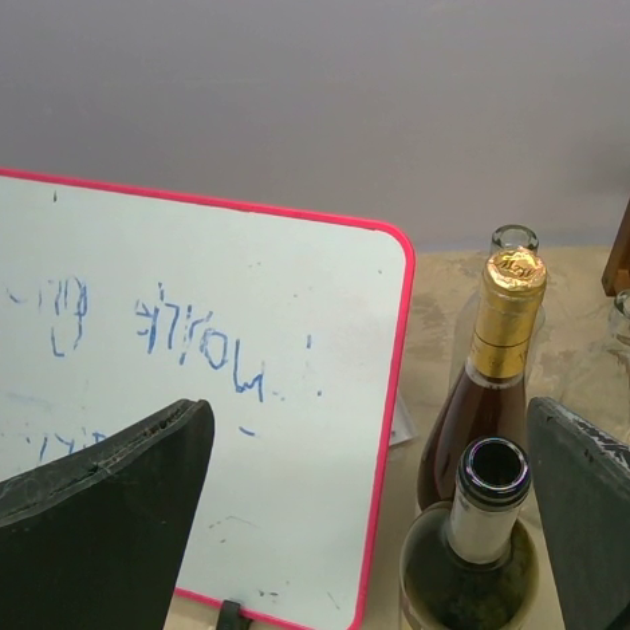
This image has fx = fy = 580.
The direction the dark bottle at (485, 405) must move sideways to be horizontally centred in the image is left.
from the camera's view, the dark bottle at (485, 405) is, relative to the whiteboard at (106, 300), on the right.
Along the image's vertical axis, the whiteboard at (106, 300) is displaced from the dark bottle at (485, 405) in this direction: up.
